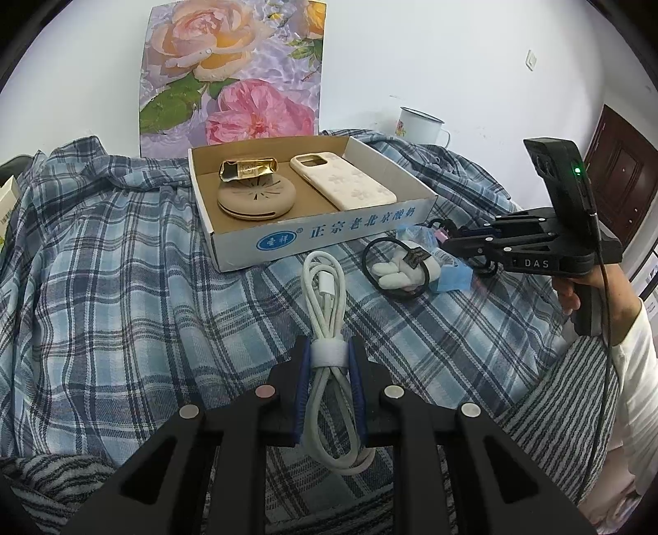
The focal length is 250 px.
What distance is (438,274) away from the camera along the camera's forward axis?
0.619 ft

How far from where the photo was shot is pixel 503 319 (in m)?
0.20

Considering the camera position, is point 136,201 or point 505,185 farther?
point 505,185

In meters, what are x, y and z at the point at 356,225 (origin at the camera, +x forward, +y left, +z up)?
(0.219, -0.024, 0.046)

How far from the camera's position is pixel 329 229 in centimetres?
20.4

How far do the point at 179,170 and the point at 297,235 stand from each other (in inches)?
8.52

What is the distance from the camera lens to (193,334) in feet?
0.41

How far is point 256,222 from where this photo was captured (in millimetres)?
226

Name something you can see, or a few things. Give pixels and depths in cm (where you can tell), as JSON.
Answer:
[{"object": "white enamel mug", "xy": [419, 125], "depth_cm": 44.6}, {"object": "coiled white cable", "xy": [324, 288]}, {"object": "floral board", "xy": [234, 69], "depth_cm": 26.7}, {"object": "cream phone case", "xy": [341, 183], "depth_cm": 28.3}, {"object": "plaid shirt", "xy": [123, 268], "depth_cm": 16.1}, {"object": "tan round pouch", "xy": [255, 197], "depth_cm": 22.8}]

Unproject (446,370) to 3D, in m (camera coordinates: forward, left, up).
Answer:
(0.158, -0.083, -0.066)

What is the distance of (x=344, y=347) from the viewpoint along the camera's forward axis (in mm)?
116

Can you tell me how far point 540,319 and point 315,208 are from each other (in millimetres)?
281

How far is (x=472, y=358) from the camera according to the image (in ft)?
0.55

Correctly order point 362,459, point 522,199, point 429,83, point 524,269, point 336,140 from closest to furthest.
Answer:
1. point 362,459
2. point 524,269
3. point 336,140
4. point 429,83
5. point 522,199

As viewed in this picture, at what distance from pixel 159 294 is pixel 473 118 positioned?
98.7 cm

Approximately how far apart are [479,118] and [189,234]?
3.196 feet

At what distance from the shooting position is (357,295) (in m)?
0.19

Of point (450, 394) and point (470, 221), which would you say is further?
point (470, 221)
